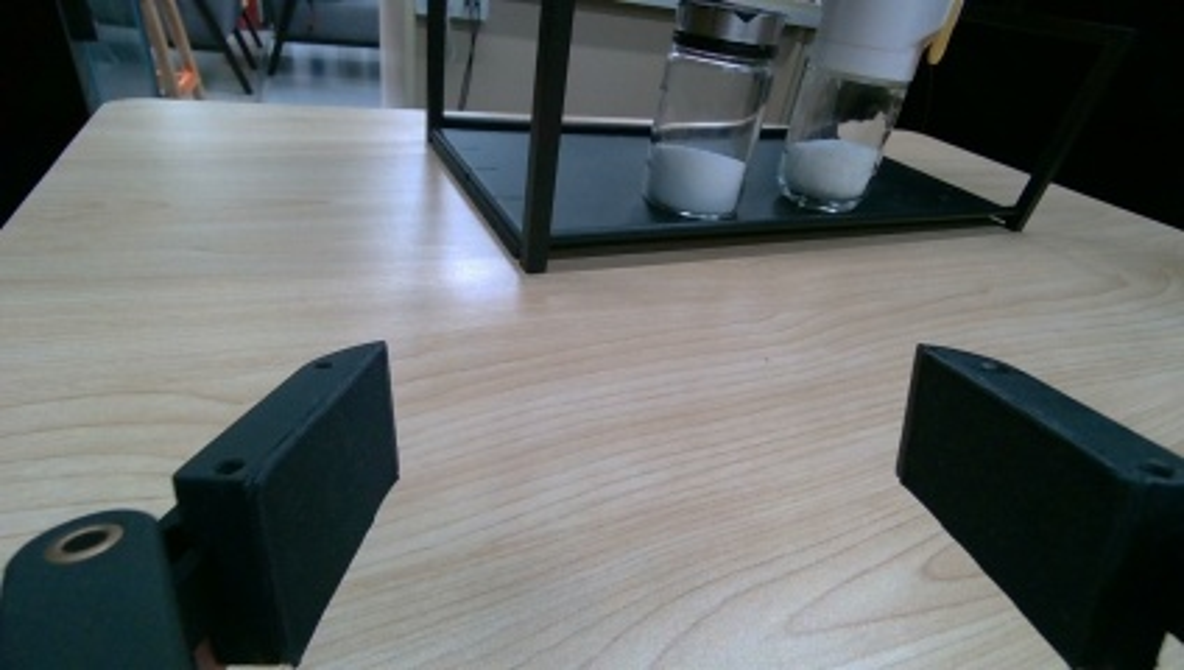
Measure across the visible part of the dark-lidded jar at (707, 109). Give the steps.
True size ≈ 5.5 cm
Edges: (660, 99), (761, 122)
Size in the image = √((761 − 660)² + (122 − 99)²) = 104 px
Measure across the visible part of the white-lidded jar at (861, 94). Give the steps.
True size ≈ 5.8 cm
Edges: (807, 67), (897, 112)
Size in the image = √((897 − 807)² + (112 − 67)²) = 101 px
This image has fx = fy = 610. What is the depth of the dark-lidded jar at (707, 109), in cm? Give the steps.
Distance = focal length × true size / size in the image = 610 × 5.5 / 104 = 32.3 cm
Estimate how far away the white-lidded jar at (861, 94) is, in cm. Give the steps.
Distance = focal length × true size / size in the image = 610 × 5.8 / 101 = 35.0 cm
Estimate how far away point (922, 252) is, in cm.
38.2
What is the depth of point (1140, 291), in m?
0.38
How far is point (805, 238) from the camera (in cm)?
37.1
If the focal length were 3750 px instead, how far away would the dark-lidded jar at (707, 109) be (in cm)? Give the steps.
Distance = focal length × true size / size in the image = 3750 × 5.5 / 104 = 198.3 cm
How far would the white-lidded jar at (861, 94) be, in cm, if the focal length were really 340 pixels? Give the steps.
Distance = focal length × true size / size in the image = 340 × 5.8 / 101 = 19.5 cm
